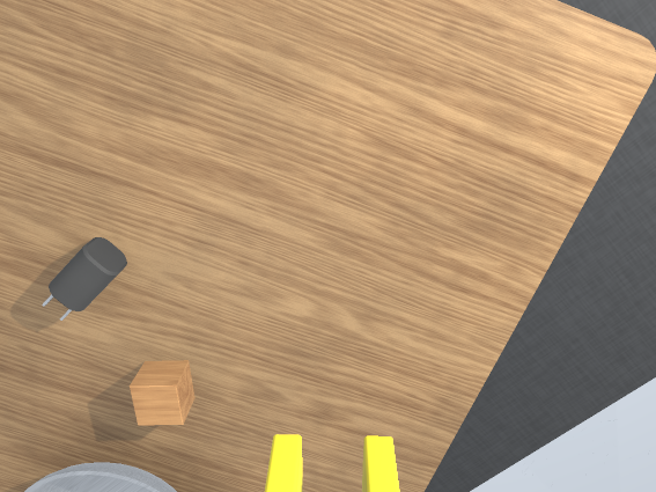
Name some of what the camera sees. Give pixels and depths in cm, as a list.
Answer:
- plug [87,274]: 30.9 cm
- block [162,393]: 33.4 cm

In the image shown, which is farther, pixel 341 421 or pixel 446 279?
pixel 341 421

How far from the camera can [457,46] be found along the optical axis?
287mm

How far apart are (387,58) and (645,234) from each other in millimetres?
174

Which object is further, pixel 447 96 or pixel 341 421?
pixel 341 421

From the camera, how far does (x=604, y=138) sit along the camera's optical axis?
300mm

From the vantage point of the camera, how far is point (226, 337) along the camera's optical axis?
0.351 m

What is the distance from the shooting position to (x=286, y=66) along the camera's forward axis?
0.964 ft

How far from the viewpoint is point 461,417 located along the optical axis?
365mm

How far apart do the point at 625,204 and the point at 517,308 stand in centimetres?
8.2

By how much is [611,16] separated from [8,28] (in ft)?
0.988

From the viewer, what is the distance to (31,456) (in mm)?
390

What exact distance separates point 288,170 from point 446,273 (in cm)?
10.8

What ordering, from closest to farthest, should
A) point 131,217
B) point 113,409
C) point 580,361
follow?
1. point 131,217
2. point 580,361
3. point 113,409

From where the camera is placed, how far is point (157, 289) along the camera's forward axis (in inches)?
13.45

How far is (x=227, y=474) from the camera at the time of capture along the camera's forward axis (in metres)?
0.389

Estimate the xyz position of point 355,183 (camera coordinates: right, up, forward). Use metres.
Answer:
(0.015, 0.034, 0.314)

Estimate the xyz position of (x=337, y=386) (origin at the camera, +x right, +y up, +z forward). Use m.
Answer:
(0.006, -0.089, 0.360)
